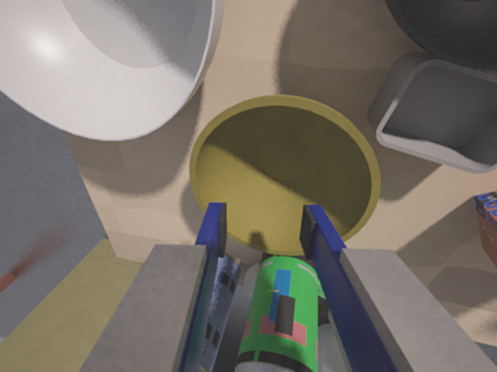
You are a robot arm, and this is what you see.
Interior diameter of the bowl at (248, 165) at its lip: 4.7in
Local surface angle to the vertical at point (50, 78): 26 deg
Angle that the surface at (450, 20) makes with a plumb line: 46 deg
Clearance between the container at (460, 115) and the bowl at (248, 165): 0.3in
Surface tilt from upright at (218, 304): 0 deg
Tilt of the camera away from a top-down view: 37 deg
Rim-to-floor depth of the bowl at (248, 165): 2.0in
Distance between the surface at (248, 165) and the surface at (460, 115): 5.9in
